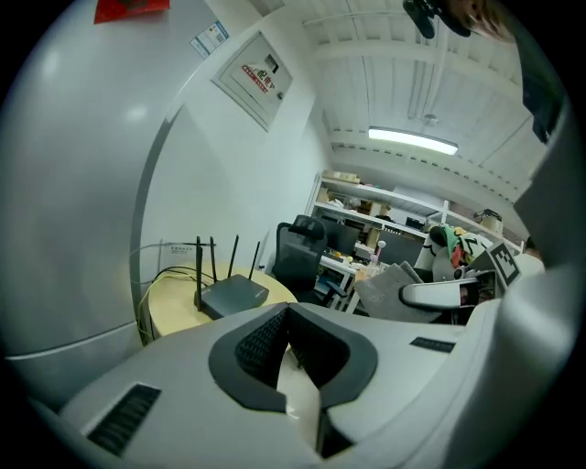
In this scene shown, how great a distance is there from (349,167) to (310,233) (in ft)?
7.925

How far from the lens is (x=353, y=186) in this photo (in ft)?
6.675

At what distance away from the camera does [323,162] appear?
2485 mm

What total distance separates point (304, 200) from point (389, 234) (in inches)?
52.75

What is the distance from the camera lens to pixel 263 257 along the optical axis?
50.06 inches

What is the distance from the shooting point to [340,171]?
3153mm

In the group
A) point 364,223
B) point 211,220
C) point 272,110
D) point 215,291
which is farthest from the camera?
point 364,223

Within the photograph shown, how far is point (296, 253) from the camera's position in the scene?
49.38 inches

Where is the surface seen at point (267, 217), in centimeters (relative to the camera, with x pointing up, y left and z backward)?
(10.4, 19.4, -115.4)

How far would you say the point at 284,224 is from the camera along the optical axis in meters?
1.238

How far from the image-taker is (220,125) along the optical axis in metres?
0.559

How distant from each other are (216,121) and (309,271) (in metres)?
1.317

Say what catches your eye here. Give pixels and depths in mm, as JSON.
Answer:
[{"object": "table", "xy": [170, 307], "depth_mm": 304}, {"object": "router", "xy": [234, 294], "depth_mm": 447}, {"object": "cloth", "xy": [394, 289], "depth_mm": 152}]

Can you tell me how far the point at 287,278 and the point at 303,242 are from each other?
36.8 centimetres

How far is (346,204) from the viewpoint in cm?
256.7

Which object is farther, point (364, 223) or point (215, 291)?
point (364, 223)

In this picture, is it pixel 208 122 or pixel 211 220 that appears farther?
pixel 211 220

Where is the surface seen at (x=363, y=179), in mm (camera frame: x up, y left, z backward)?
(1247, -1830, -3104)
